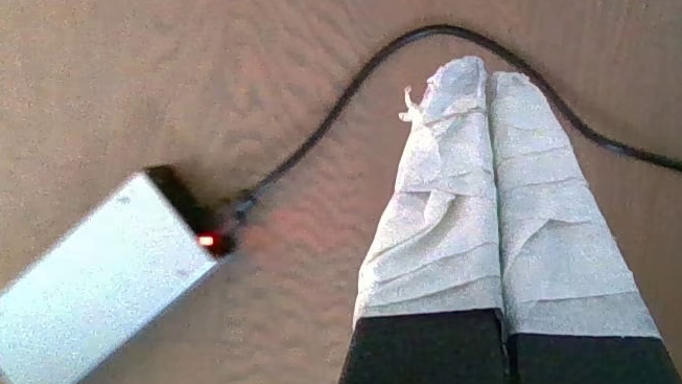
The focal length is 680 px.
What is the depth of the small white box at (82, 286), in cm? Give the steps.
Physical size ≈ 9.9 cm
Edge pixels: (52, 249), (126, 340)
Apparent size = √((126 − 52)² + (340 − 249)²) = 117 px
Distance = focal length × physical size / apparent size = 680 × 9.9 / 117 = 57.5 cm
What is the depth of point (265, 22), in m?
0.611
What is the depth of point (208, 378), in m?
0.612
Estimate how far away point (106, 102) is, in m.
0.621
